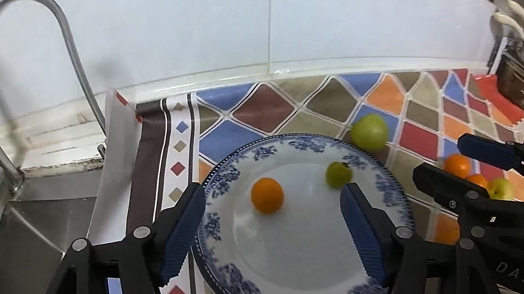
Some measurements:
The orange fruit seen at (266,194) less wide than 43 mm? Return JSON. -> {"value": true}
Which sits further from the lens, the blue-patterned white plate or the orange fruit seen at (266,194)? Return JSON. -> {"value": "orange fruit"}
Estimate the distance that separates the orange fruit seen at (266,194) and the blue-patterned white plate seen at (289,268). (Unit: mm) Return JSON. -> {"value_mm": 71}
